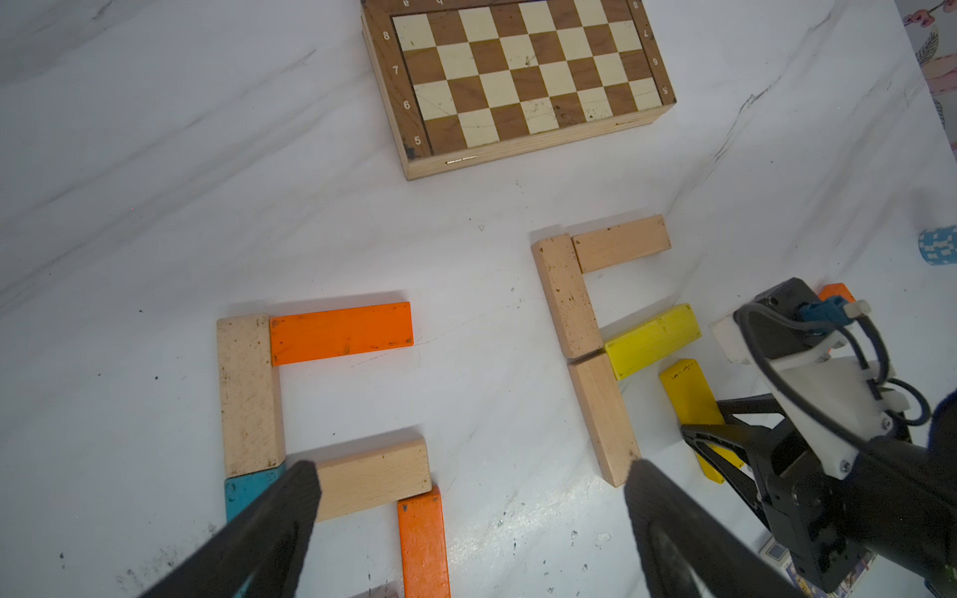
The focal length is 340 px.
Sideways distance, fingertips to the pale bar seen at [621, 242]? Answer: right 12.2 cm
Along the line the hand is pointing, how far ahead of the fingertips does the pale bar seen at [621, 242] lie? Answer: 20.2 cm
